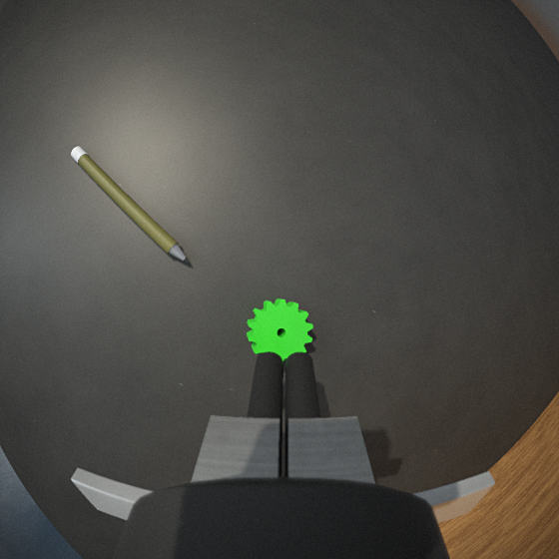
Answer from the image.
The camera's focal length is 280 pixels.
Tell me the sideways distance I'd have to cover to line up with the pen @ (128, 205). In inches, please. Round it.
Left 4 in.
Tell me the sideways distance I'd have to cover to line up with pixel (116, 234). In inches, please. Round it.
Left 5 in.
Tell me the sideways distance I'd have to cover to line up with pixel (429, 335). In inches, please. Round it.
Right 5 in.
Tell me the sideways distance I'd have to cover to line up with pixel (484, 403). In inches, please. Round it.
Right 9 in.
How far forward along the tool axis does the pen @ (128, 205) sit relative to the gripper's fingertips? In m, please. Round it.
0.05 m.
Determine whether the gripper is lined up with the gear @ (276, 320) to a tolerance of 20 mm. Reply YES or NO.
YES.
